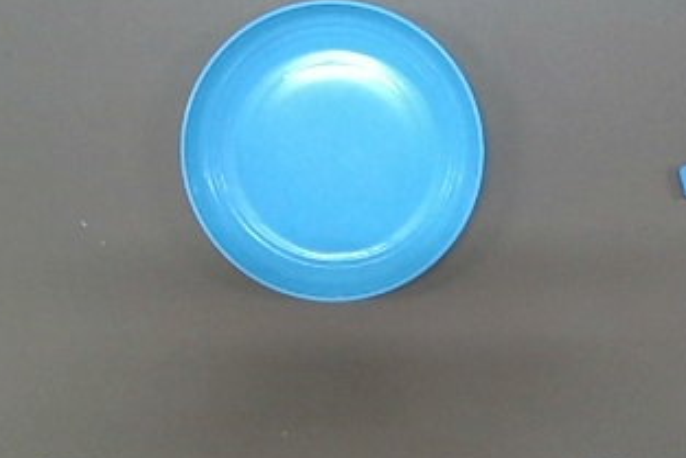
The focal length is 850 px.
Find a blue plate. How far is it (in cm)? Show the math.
Location: (329, 150)
Opposite edges: (180, 151), (485, 151)
Apparent size = 485 - 180 = 305 px
Actual size ~ 19.9 cm
Depth = focal length * actual size / apparent size = 850 * 19.9 / 305 = 55.5 cm
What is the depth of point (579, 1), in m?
0.57
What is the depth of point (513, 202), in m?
0.58
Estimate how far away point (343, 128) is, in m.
0.57
